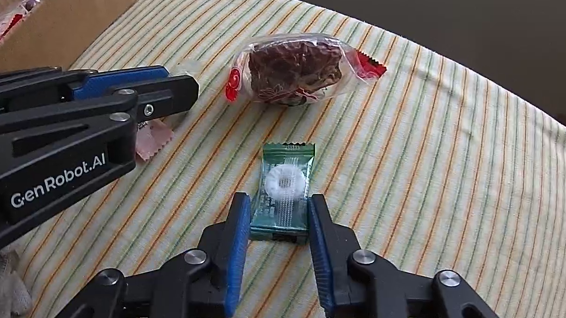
- Ignore everything else; how wide is the red-wrapped snack seen at (287,67) in mm?
- The red-wrapped snack seen at (287,67) measures 34 millimetres across.
- What's the overall length of the red-wrapped snack seen at (287,67) in mm?
- Tip to tip, the red-wrapped snack seen at (287,67) measures about 69 millimetres.
